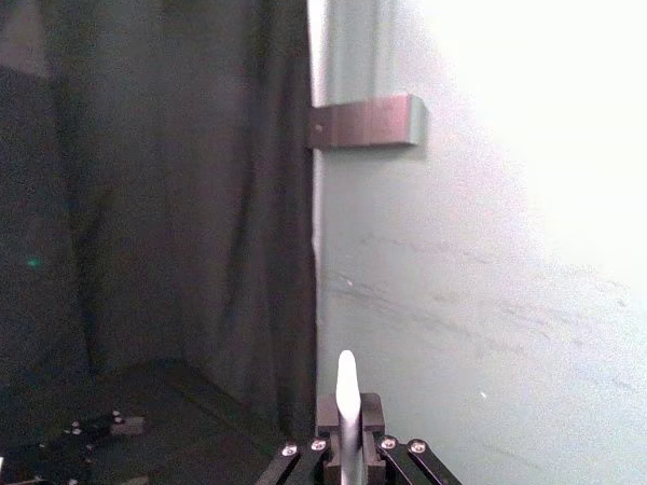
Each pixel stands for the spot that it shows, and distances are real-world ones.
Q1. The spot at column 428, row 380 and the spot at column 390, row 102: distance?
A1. 20.9 inches.

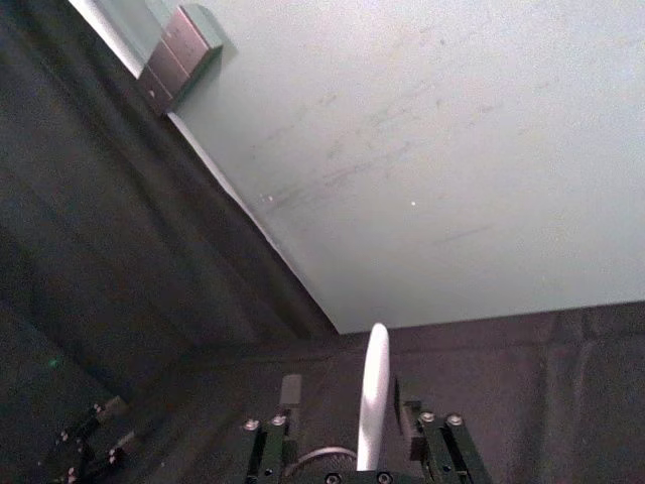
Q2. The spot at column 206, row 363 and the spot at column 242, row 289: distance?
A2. 9.5 inches.

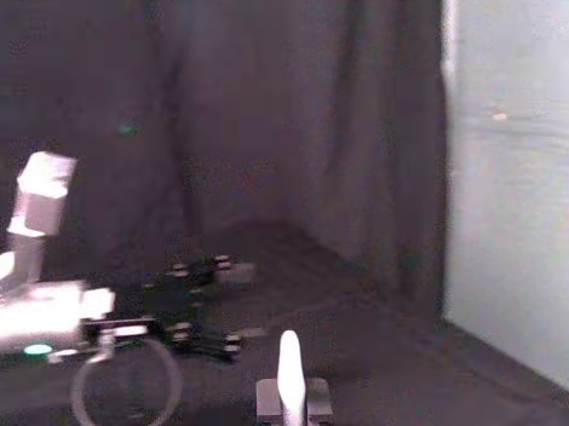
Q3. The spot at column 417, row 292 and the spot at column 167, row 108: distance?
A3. 23.2 inches.

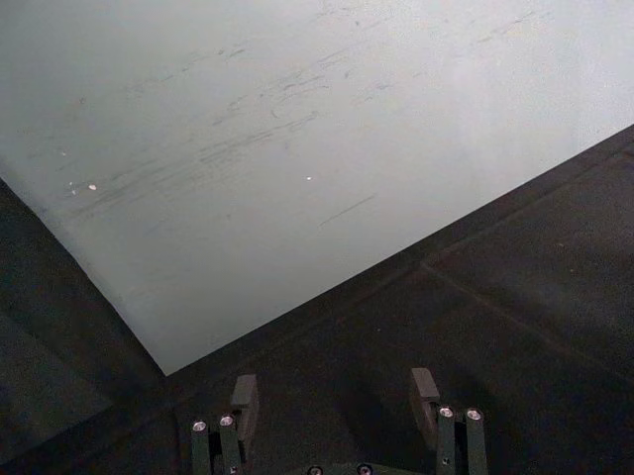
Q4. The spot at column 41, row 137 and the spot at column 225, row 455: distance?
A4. 23.6 inches.

